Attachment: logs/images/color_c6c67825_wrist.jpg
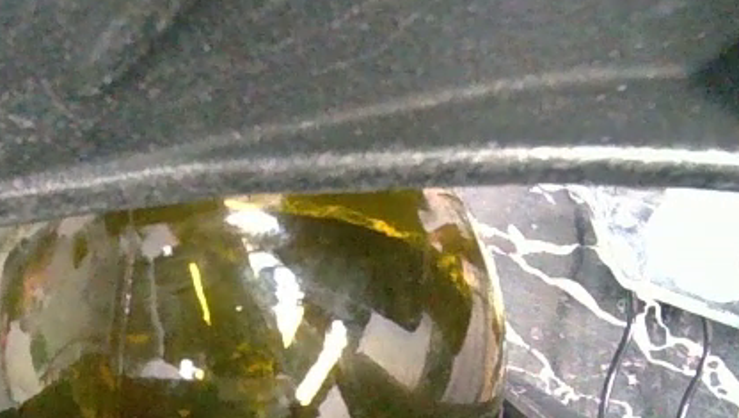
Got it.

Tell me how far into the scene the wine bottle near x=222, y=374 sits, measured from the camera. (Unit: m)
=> 0.080 metres
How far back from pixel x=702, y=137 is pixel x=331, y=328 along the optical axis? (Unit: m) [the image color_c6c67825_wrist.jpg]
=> 0.027 metres
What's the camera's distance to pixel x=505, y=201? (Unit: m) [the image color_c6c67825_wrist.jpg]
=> 0.350 metres
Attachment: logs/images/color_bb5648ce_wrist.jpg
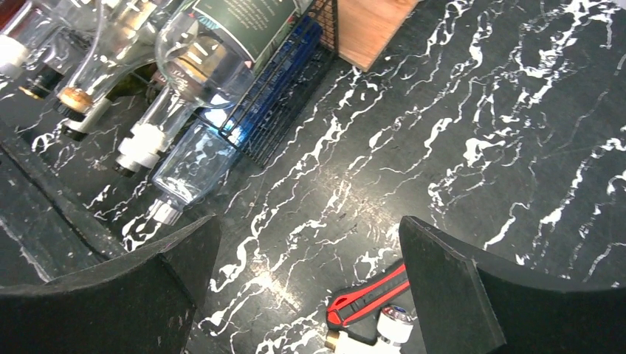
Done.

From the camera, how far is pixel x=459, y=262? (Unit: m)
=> 0.089 metres
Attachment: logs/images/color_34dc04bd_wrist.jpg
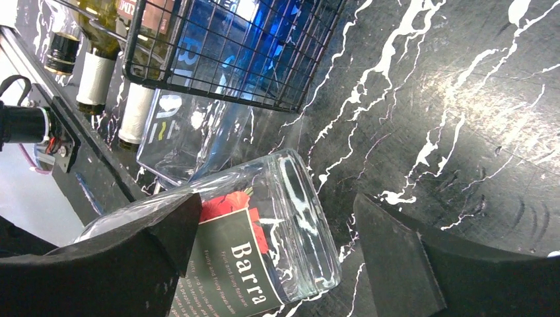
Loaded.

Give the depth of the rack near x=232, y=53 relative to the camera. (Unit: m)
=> 0.188 metres
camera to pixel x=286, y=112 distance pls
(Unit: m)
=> 0.236 metres
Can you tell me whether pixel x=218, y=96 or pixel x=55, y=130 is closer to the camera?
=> pixel x=218, y=96
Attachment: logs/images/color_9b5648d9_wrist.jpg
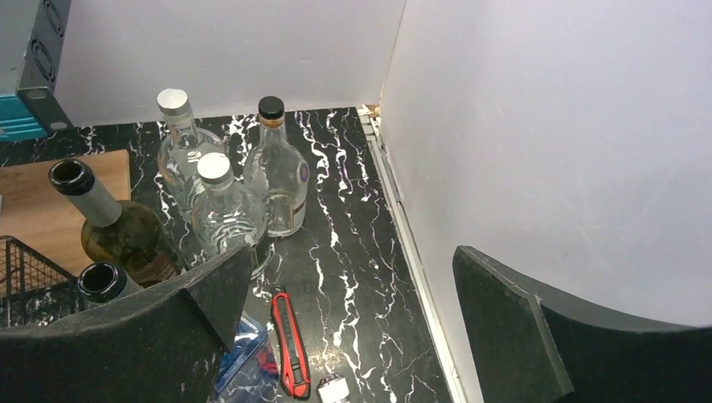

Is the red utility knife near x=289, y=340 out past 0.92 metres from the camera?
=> no
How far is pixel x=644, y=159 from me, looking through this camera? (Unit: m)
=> 0.245 metres
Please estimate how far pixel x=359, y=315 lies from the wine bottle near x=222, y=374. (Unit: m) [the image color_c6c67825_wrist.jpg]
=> 0.016 metres
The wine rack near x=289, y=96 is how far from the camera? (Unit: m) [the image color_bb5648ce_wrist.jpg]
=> 0.456 metres
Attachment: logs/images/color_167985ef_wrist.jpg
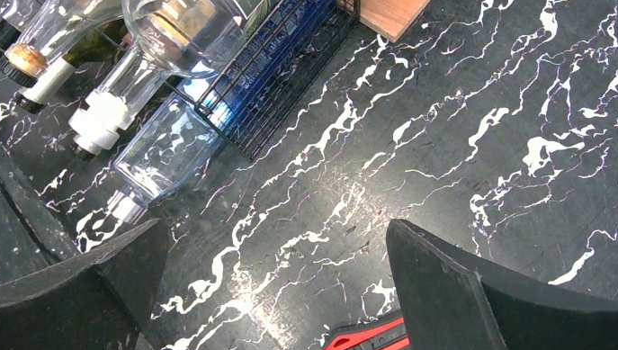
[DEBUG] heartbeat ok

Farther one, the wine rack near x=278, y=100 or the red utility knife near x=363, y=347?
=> the wine rack
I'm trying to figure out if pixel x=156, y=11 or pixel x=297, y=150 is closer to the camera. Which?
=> pixel x=156, y=11
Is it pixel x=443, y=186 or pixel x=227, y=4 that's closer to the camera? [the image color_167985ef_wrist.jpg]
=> pixel x=227, y=4
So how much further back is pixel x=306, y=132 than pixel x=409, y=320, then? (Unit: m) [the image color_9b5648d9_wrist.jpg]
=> 0.164 metres
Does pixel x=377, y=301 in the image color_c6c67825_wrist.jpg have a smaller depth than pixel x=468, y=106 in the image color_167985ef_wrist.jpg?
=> yes
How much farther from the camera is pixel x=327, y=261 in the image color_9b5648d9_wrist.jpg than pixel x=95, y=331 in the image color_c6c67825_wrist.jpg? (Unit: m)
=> 0.513 metres
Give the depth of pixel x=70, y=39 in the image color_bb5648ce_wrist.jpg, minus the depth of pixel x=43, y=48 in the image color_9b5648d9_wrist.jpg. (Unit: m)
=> 0.091 metres
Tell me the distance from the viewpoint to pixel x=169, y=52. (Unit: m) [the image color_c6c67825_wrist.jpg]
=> 0.051 metres
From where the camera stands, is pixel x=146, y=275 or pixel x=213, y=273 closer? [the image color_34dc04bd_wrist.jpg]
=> pixel x=146, y=275
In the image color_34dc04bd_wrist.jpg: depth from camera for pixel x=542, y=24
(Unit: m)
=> 0.161 metres
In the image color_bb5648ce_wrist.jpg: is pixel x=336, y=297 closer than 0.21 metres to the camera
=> no
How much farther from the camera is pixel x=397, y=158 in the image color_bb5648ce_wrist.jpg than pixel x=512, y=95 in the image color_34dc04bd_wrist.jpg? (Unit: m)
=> 0.259 metres
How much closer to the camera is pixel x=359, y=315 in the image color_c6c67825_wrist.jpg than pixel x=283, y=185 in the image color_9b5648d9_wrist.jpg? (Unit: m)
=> 0.411 metres
